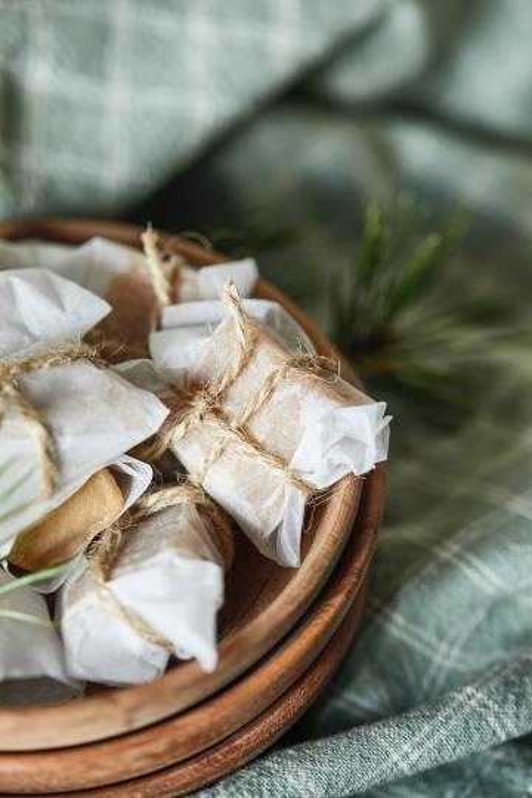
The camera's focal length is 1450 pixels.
Operator: Straight-line distance, the pine sprig located at (411,311) to point (452,429)?
Robot: approx. 4.1 centimetres
Operator: Straight-line distance, point (27,491) to point (503,228)?
Robot: approx. 18.6 centimetres
Operator: Find out if the pine sprig located at (411,311) is farther than 30 centimetres from the camera
Robot: yes
Operator: Looking at this photo, would you say point (503,228) is nearer to the camera than point (21,680)?
Robot: no
Operator: Find the distance between point (452,429) and the camera.
Robot: approx. 34.2 centimetres
Operator: Estimate the camera's range to point (27,491).
Robot: approx. 24.6 centimetres
